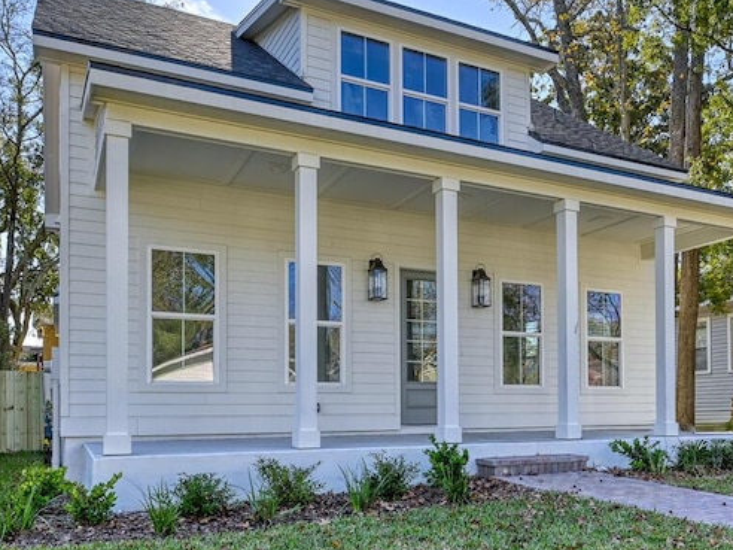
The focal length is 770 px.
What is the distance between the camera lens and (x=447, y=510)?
6.14 m

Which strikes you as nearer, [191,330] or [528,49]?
[191,330]

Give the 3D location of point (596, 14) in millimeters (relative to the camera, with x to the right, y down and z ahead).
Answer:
(5715, -6474, 18825)

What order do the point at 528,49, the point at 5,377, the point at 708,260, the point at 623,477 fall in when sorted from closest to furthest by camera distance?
the point at 623,477 → the point at 528,49 → the point at 5,377 → the point at 708,260

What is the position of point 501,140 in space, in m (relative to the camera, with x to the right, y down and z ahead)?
(1.87, -1.86, 10.57)

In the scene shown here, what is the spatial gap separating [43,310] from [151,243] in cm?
1585

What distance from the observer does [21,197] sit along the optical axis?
19.1m

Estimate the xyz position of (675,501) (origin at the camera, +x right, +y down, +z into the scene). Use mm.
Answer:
(2639, 1934, 6449)

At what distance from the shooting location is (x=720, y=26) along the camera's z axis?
41.3ft

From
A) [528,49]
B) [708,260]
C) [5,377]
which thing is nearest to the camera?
[528,49]

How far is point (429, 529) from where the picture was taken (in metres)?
5.41

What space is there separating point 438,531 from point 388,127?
3.95 m

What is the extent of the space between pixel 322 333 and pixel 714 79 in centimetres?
1141

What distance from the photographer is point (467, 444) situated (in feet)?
26.6

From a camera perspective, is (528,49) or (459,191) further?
(528,49)

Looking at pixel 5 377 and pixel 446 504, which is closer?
pixel 446 504

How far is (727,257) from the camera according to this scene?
16.2 m

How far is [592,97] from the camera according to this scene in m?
19.8

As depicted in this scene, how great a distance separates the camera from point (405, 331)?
10051mm

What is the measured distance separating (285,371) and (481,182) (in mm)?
3169

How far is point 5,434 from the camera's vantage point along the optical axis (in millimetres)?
12558

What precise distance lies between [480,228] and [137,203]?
4617 mm

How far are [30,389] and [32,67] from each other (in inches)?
359
